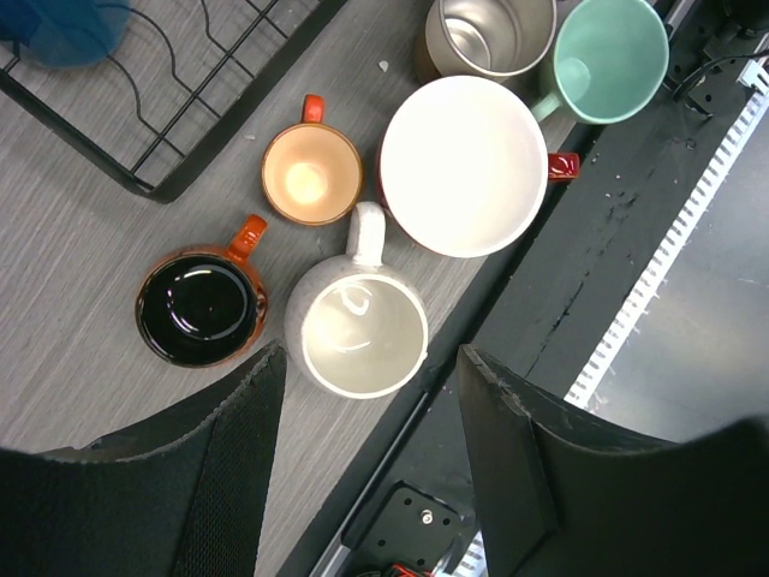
Q: Seen from the camera, is the motion right or left when the hand shifts sideways from where the teal mug located at (604, 71) is to where the white mug located at (356, 319) is?
A: left
Q: Of the two ends of the x-interval covering the teal mug located at (604, 71) and the white mug located at (356, 319), which, left or right, is set by the white mug located at (356, 319)?
A: left
Q: If a horizontal line sweeps down the photo from its top edge, which would it touch first, the teal mug located at (604, 71) or the white mug located at (356, 319)?
A: the teal mug
